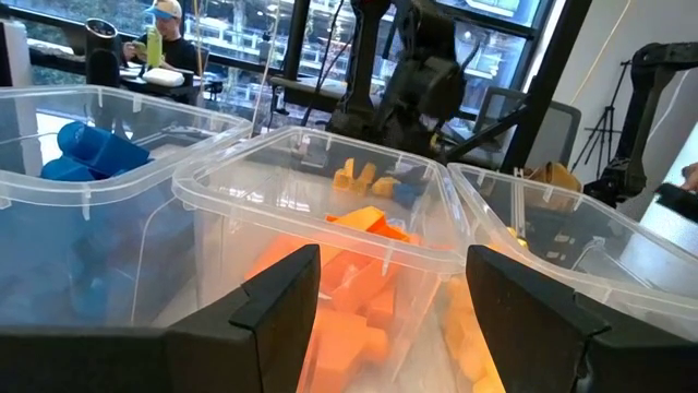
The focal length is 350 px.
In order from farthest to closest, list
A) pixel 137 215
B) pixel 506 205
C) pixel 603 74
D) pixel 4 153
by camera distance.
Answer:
pixel 603 74
pixel 506 205
pixel 4 153
pixel 137 215

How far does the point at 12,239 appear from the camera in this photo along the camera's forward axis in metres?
0.187

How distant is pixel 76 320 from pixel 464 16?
387.8 centimetres

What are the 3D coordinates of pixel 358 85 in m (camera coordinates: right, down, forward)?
(0.012, -0.222, 0.684)

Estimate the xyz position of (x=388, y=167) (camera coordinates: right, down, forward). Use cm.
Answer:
(4.4, -3.9, 42.5)

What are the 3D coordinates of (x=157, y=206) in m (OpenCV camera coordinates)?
(-0.136, 0.005, 0.245)

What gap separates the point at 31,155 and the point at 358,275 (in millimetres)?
335

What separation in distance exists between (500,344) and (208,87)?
263.9cm

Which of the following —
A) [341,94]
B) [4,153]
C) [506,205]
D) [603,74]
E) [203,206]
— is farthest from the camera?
[603,74]

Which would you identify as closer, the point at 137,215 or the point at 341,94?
the point at 137,215

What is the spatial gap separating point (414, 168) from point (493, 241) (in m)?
0.199

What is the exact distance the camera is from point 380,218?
0.348 m

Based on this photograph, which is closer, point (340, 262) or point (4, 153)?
point (340, 262)

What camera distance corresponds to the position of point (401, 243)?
195mm

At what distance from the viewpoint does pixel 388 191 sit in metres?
0.436

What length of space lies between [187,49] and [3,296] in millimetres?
2682

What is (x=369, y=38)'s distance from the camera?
662mm

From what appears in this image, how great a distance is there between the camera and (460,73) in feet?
1.531

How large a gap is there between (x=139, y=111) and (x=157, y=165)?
0.223 m

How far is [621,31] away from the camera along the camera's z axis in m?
2.946

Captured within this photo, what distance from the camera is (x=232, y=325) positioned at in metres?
0.060

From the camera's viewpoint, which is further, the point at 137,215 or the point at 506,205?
the point at 506,205

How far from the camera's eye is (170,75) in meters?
1.943
